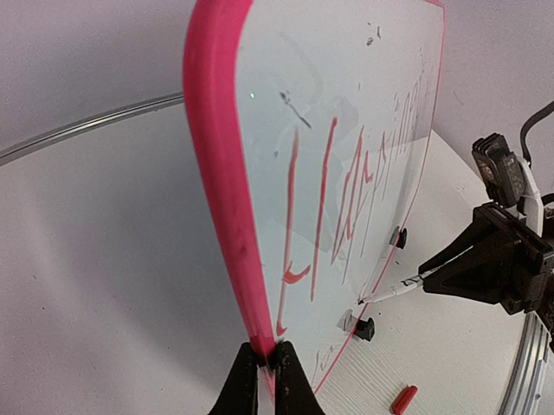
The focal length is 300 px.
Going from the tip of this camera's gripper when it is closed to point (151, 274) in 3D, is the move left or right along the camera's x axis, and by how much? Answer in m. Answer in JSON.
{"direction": "left", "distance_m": 0.121}

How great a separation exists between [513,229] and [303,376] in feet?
0.740

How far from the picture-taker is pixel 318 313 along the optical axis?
11.5 cm

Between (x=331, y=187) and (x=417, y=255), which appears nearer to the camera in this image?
(x=331, y=187)

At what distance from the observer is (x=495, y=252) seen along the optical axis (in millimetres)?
182

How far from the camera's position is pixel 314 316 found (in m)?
0.111

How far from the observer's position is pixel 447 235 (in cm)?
46.0

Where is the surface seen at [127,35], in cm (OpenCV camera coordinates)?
(-19.8, -23.3, 33.4)

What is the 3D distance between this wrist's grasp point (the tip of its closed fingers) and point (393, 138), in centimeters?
11.2

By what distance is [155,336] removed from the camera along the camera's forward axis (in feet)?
0.800

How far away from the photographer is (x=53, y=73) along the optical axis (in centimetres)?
29.3

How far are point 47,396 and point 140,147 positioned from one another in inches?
12.70

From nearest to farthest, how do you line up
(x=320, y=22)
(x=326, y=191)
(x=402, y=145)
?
1. (x=320, y=22)
2. (x=326, y=191)
3. (x=402, y=145)

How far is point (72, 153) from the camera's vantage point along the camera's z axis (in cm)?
33.2

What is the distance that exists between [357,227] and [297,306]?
51 mm

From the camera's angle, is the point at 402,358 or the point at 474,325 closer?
the point at 402,358

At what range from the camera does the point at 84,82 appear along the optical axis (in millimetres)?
341

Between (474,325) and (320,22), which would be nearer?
(320,22)

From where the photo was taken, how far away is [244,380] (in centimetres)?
6.8

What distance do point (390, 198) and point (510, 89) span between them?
677 millimetres

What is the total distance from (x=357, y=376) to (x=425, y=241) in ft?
0.836

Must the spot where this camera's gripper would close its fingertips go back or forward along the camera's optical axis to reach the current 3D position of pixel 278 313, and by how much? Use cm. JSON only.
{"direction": "back", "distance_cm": 1.8}

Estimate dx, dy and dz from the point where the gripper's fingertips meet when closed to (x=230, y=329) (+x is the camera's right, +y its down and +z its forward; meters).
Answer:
(-0.039, 0.075, 0.179)

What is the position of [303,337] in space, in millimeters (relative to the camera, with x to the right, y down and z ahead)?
(14, 54, 109)

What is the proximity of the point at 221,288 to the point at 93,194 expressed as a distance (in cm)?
18.8

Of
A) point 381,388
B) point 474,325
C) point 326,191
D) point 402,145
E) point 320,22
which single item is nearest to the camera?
point 320,22

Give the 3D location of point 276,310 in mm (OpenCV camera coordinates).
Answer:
(2, 28, 73)
